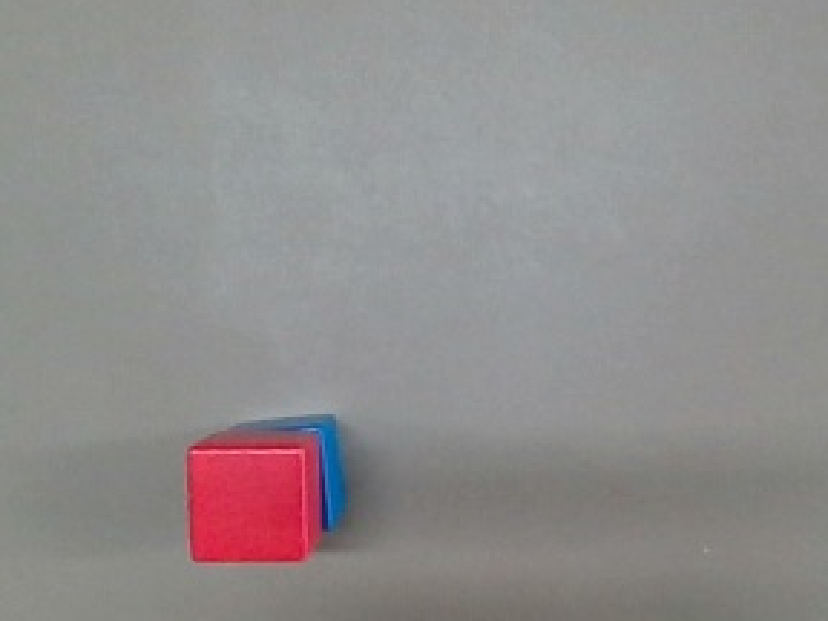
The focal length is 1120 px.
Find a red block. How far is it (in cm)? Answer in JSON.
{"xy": [251, 481], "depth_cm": 45.8}
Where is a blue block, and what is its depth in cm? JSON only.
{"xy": [329, 495], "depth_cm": 51.3}
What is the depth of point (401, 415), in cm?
55.4
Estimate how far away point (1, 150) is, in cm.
54.6
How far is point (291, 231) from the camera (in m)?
0.55
